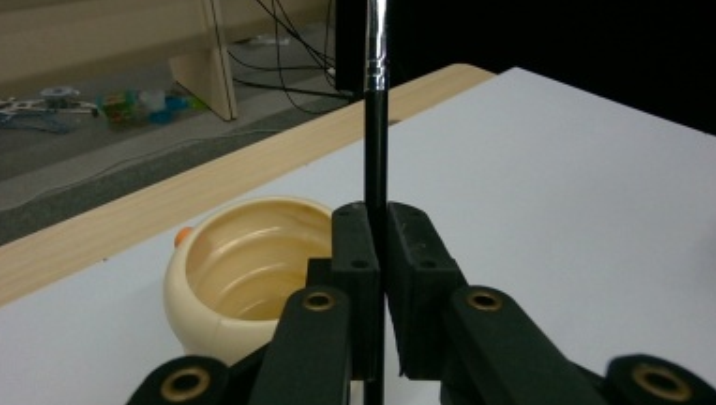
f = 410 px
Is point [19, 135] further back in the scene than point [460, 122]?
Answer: Yep.
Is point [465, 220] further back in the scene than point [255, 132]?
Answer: Nope.
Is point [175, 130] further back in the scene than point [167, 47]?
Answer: Yep.
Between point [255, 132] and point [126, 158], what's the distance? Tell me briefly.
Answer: Roughly 0.51 metres.
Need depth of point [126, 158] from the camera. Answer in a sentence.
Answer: That's 1.54 metres.
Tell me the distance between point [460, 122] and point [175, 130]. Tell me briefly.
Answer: Estimated: 1.50 metres.
